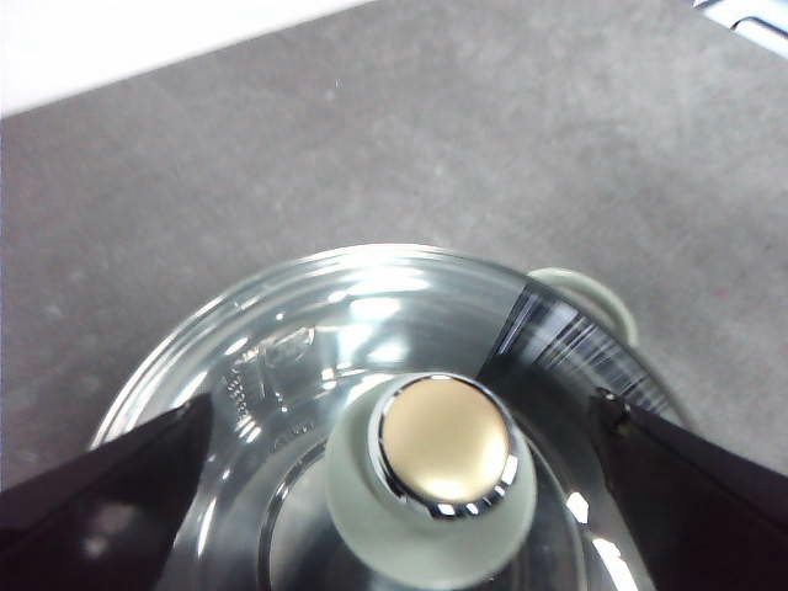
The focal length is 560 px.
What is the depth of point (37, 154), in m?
0.49
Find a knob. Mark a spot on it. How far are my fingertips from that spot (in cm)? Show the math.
Where the fingertips would meet: at (402, 409), depth ≈ 13.3 cm
Knob: at (446, 443), depth ≈ 17.1 cm
Forward = object depth − fingertip depth = 17.1 − 13.3 = 3.8 cm
Right of the fingertips ≈ 1.3 cm
Down from the fingertips ≈ 1.8 cm
Straight-line distance = √(forward² + right² + down²) = √(3.8² + 1.3² + 1.8²) = 4.4 cm
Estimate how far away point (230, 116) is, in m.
0.55
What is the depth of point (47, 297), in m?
0.41
